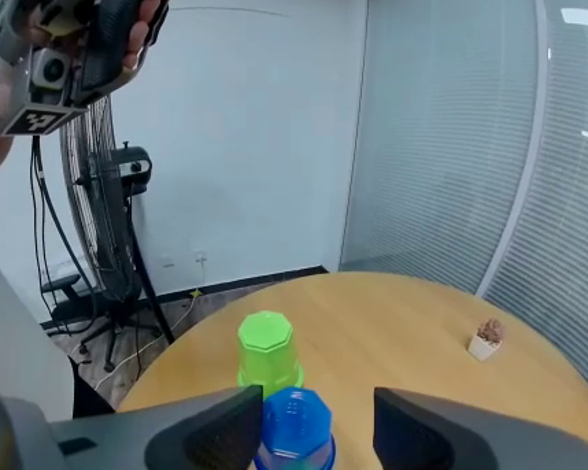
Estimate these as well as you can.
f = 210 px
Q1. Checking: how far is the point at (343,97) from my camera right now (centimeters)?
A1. 142.7 centimeters.

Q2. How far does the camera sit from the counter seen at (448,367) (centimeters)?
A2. 26.2 centimeters.

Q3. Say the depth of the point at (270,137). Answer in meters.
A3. 1.441 meters.

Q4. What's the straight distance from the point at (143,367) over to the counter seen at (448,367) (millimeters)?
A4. 1528 millimeters.

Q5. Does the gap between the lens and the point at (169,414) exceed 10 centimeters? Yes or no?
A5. No.

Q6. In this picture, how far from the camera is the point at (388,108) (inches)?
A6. 43.7 inches.

